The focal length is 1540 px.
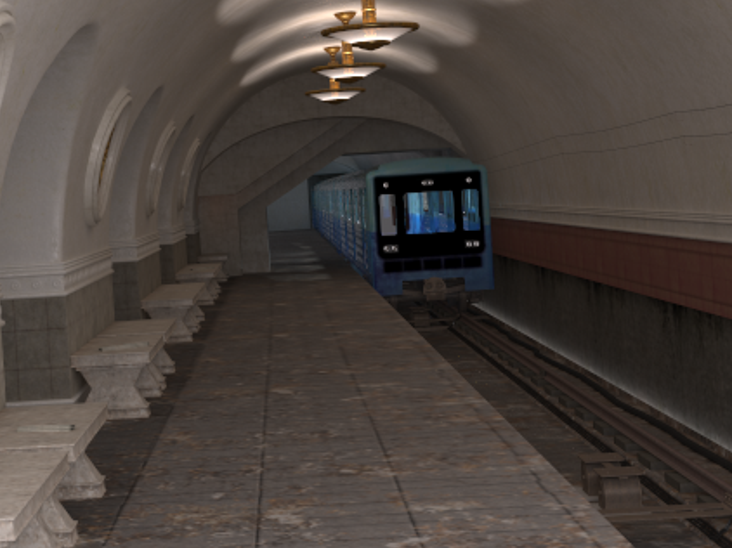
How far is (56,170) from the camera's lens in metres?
11.4

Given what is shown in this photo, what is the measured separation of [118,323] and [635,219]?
6027mm

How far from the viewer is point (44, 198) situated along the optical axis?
11.5 metres

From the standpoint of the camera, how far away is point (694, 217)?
14.8 meters

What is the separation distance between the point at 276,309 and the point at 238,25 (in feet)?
18.3

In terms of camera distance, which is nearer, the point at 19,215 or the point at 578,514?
the point at 578,514

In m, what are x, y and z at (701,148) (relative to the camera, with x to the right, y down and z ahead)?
(3.01, -1.14, 14.16)

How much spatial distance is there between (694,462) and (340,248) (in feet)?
93.9

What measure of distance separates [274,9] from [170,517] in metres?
10.9

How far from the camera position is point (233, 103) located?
1086 inches

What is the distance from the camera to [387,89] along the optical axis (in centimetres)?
3012

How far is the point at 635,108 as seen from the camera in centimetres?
1591

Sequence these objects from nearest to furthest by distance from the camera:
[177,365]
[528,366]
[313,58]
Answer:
1. [177,365]
2. [528,366]
3. [313,58]

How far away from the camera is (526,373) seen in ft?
69.0

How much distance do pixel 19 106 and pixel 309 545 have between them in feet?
10.6

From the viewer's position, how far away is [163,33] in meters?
13.4

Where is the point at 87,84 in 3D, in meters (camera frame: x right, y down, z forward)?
(-2.03, -1.38, 11.04)

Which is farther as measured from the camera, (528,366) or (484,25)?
(528,366)

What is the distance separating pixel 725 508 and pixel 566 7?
560 cm

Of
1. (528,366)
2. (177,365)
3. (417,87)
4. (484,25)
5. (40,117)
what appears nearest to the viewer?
(40,117)

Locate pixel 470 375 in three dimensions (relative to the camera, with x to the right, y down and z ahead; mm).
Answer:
(1493, 1451, 22498)

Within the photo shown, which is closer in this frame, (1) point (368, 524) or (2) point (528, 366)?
(1) point (368, 524)

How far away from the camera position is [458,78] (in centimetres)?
2459
